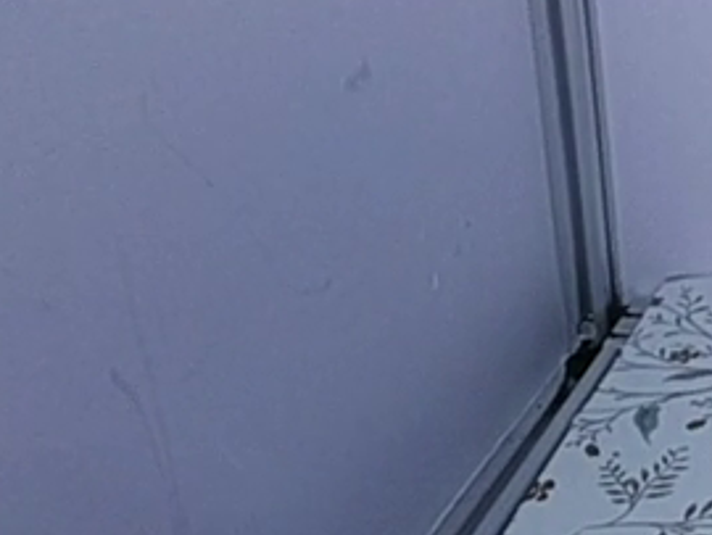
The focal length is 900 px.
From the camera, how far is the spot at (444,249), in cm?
Measured from the camera, the spot at (444,249) is 43.4 centimetres away.
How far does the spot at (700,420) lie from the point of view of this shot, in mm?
Along the camera's viewing axis, the spot at (700,420) is 387 millimetres out.
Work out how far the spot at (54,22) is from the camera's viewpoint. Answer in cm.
The estimated depth of the spot at (54,22) from the camera is 24.7 centimetres.
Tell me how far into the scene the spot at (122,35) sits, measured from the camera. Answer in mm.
The range from the camera to the spot at (122,35) is 269 millimetres.
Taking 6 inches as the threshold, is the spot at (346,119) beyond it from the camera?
Yep.
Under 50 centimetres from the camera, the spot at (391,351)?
Yep.
